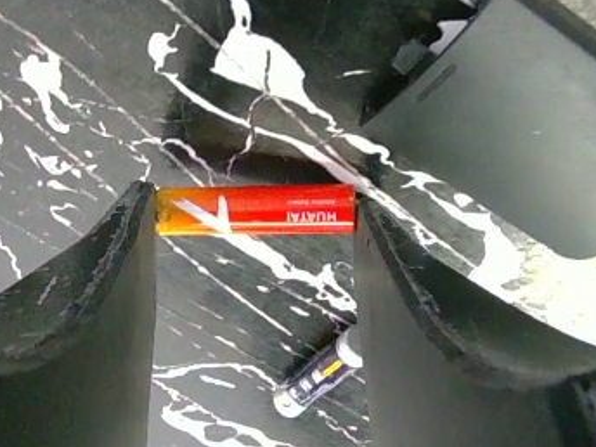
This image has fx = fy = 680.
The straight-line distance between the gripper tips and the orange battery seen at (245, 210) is 1.2cm.
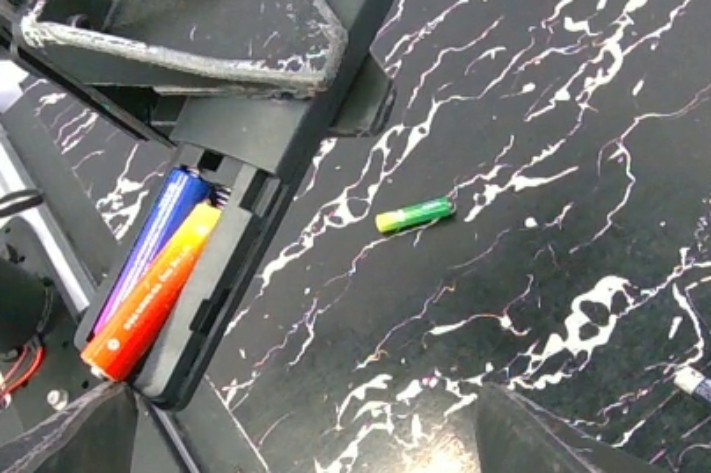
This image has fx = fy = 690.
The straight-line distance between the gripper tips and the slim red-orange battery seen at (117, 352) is 4.1cm.
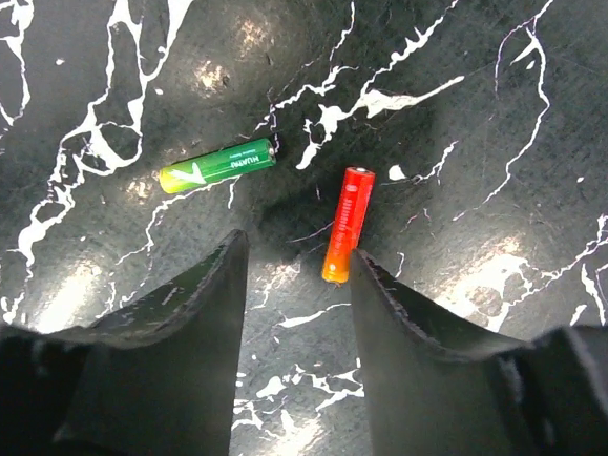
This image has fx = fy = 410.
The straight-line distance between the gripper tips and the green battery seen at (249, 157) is 4.1cm.
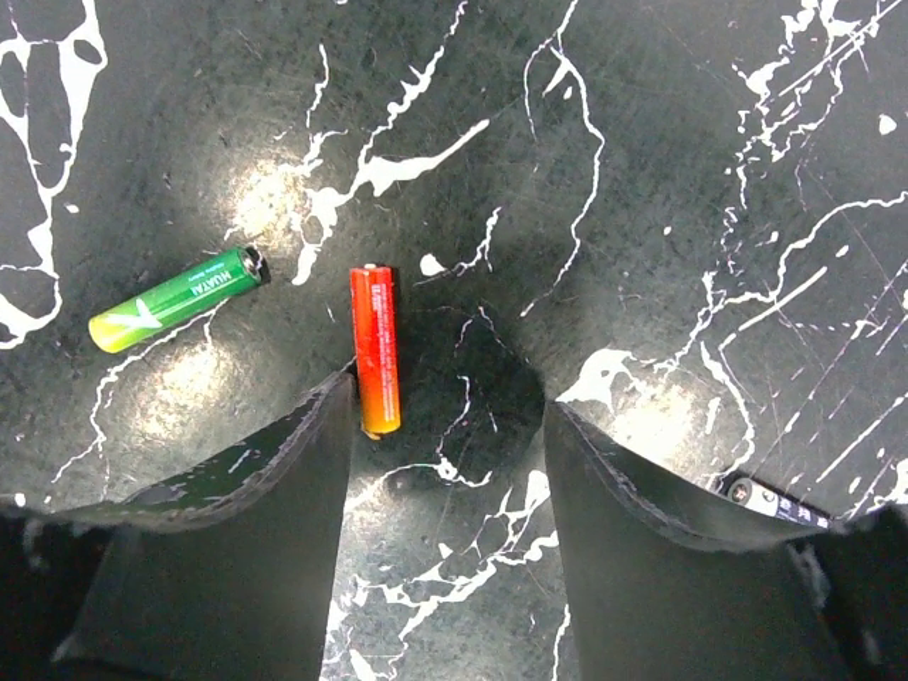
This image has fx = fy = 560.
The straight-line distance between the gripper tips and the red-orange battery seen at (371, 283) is 4.2cm.
